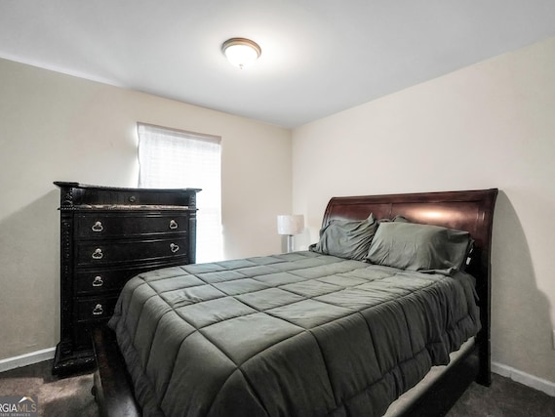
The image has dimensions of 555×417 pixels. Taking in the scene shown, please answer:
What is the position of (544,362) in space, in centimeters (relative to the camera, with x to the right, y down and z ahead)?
(186, 107, 177)

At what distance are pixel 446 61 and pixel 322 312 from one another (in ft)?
7.46

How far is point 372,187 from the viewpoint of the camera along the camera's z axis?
293 centimetres

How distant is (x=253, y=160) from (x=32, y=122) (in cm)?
217

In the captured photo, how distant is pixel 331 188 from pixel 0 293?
3271 mm

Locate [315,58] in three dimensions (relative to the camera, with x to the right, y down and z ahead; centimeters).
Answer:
(31, -122, 215)

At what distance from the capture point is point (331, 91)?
8.99 ft

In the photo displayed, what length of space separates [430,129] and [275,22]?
1.68 m

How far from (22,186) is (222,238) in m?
1.85

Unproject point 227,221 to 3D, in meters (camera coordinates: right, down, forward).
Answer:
(-0.62, 0.16, 3.37)

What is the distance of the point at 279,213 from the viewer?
3.91 metres

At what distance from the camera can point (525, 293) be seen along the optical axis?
1871mm

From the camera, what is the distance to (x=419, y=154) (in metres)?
2.51

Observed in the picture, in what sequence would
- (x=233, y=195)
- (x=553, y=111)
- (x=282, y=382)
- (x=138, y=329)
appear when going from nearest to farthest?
(x=282, y=382), (x=138, y=329), (x=553, y=111), (x=233, y=195)

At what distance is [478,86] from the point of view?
213cm

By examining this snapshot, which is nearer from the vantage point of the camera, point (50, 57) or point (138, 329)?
point (138, 329)

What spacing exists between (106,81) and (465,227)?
3.42 metres

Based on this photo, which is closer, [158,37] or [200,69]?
[158,37]

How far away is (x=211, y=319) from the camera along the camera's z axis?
109cm

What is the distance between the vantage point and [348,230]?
2.61m

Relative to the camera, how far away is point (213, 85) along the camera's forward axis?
2.63 m

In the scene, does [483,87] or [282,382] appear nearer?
[282,382]

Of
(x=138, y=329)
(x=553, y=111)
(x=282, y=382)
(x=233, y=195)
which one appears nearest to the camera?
(x=282, y=382)
